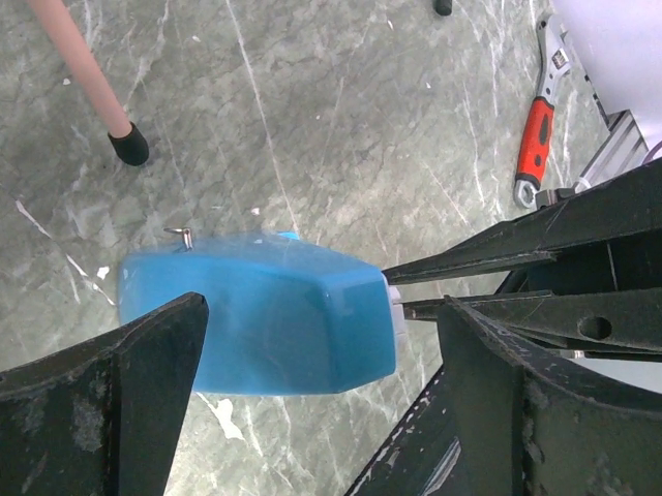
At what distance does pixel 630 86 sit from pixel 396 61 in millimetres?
408

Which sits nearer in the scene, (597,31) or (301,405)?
(301,405)

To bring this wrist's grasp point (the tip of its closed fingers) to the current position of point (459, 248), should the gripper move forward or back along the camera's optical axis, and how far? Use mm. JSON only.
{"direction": "forward", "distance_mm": 27}

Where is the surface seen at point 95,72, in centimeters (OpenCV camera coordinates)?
(-12.3, -9.2, 23.4)

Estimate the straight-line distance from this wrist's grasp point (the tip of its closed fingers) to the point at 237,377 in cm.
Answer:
5.6

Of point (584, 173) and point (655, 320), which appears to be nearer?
point (655, 320)

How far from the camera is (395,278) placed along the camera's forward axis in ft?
0.60

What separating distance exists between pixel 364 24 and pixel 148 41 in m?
0.19

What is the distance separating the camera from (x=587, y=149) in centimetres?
57.4

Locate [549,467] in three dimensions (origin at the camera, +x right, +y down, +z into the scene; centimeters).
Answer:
(3.5, 3.5, 6.9)

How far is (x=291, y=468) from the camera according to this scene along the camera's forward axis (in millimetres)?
341

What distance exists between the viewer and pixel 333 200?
1.229ft

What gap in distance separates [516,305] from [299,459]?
0.817 feet

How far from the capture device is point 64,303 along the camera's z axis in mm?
274

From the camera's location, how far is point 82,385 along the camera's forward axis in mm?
79

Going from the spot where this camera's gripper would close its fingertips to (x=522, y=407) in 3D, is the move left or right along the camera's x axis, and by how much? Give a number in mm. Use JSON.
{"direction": "right", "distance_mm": 38}

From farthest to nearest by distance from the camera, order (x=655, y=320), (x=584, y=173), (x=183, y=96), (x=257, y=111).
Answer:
1. (x=584, y=173)
2. (x=257, y=111)
3. (x=183, y=96)
4. (x=655, y=320)

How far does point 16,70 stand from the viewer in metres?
0.27

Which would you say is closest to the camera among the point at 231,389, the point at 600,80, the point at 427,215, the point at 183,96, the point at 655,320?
the point at 655,320

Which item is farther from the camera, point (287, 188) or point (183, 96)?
point (287, 188)

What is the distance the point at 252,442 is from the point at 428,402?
0.560 ft

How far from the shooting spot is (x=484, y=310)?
169 mm

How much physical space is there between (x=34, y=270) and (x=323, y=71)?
260mm

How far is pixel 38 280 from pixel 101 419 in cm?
22.5

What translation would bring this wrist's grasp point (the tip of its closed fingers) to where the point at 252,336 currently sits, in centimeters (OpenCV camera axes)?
(-2.5, 1.5, 1.8)

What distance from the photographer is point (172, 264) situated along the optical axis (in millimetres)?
207

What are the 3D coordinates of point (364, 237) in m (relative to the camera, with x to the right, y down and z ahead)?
(0.029, -0.009, 0.388)
